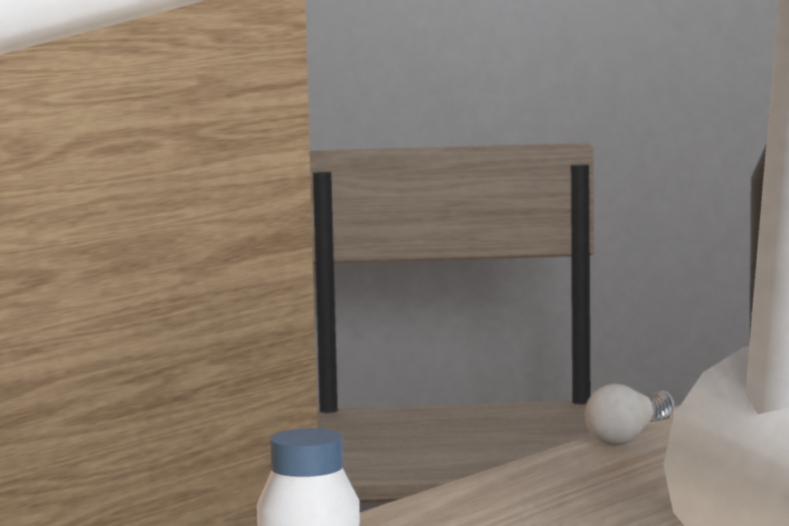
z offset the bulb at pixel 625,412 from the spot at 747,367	0.5 metres
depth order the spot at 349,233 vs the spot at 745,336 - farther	the spot at 745,336
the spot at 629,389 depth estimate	1.2 metres
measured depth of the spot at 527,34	3.7 metres
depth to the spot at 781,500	0.7 metres
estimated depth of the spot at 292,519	0.9 metres
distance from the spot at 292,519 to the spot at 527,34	2.9 metres
